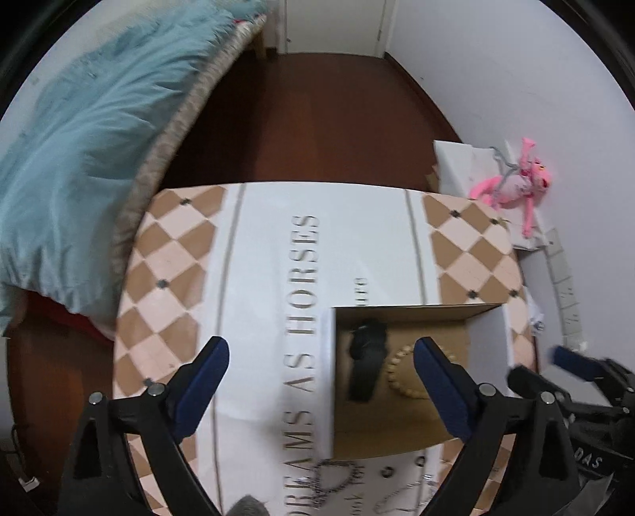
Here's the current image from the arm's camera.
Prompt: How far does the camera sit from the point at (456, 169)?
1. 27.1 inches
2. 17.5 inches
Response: 1

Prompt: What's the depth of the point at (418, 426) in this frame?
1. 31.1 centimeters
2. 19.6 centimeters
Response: 2

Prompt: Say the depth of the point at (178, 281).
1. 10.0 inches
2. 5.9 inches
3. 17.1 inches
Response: 1

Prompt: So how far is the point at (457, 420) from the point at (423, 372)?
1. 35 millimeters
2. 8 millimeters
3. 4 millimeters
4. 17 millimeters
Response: 1

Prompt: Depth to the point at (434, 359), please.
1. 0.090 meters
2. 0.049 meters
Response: 1

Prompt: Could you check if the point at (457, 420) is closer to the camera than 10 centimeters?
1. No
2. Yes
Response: 2

